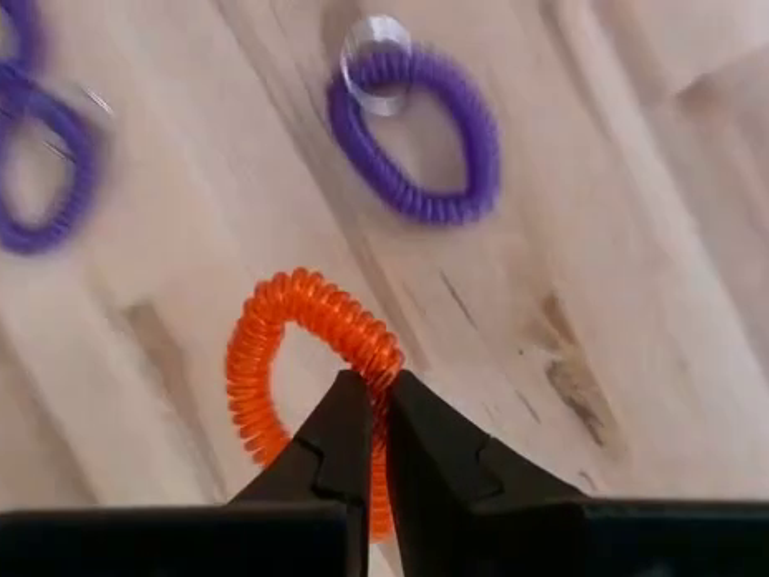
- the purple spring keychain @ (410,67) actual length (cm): 6.9
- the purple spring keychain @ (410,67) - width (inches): 1.7
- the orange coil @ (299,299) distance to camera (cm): 11.3
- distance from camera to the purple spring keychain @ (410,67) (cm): 16.2
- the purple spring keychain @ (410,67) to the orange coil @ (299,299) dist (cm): 9.1
